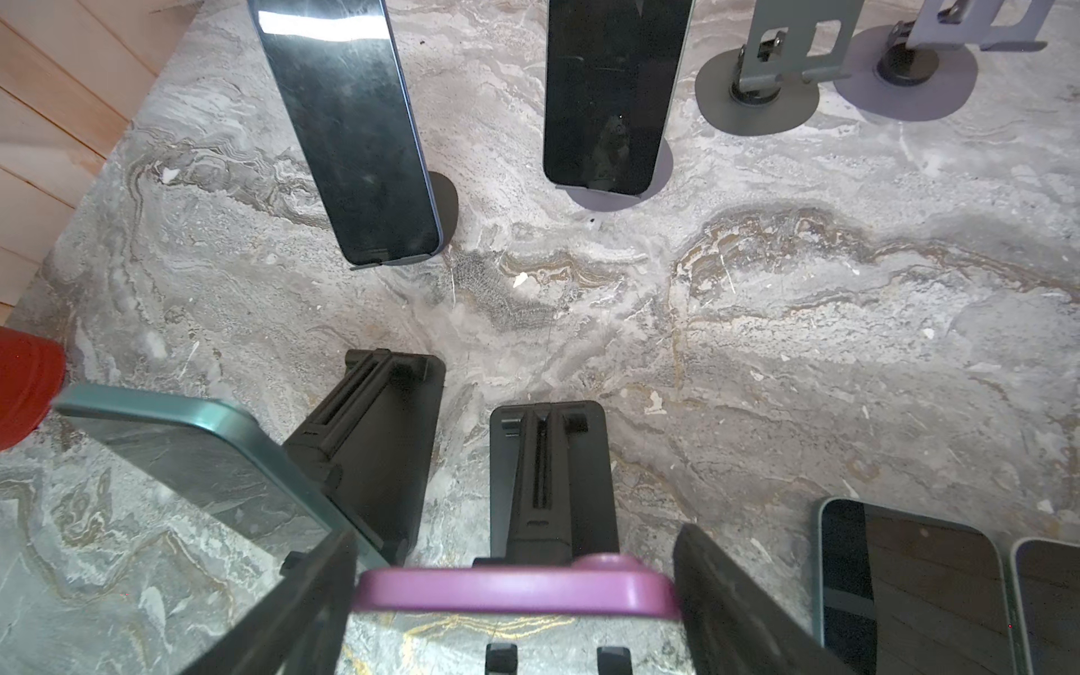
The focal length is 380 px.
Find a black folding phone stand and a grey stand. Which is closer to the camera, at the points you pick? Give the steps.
Black folding phone stand: pixel (395, 392), depth ~ 24.8 cm
Grey stand: pixel (602, 205), depth ~ 27.8 cm
Compare the depths: 24.8 < 27.8
Closer: black folding phone stand
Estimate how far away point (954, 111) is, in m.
0.252
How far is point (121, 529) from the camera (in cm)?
26.5
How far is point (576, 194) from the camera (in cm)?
28.5
